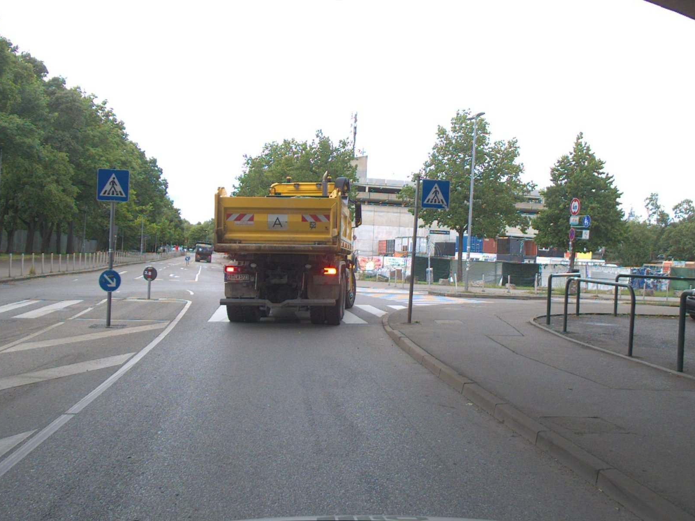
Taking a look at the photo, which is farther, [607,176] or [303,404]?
[607,176]

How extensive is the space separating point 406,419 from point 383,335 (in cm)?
646

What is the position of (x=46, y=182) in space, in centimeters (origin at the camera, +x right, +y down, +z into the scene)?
(-2126, -527, 4913)

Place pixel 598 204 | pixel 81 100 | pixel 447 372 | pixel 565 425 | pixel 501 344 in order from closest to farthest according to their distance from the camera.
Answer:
pixel 565 425 → pixel 447 372 → pixel 501 344 → pixel 598 204 → pixel 81 100

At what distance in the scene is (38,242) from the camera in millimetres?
71661

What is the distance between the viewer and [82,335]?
12.0m

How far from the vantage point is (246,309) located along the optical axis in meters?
14.8

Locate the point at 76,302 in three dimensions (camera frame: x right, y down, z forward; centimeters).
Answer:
(-762, 112, 1958)

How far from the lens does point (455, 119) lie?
4818 cm

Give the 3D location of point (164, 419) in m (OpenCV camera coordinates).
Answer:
(-1.67, 1.38, 6.38)

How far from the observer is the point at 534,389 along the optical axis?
7391 mm

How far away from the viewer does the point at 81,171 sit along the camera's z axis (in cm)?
5969

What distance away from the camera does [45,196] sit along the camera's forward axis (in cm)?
4744

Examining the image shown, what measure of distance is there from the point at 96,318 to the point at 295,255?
15.3 ft

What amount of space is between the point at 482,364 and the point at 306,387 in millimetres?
2455

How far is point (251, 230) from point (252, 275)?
3.59 ft

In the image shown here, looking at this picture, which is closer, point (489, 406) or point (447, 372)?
point (489, 406)

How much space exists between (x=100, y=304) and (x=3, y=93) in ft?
33.4

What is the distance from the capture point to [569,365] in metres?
9.19

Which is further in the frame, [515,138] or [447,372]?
[515,138]

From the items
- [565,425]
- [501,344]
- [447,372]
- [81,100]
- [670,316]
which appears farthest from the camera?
[81,100]

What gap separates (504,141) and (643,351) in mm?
37064

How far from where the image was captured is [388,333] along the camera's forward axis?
13.4 meters
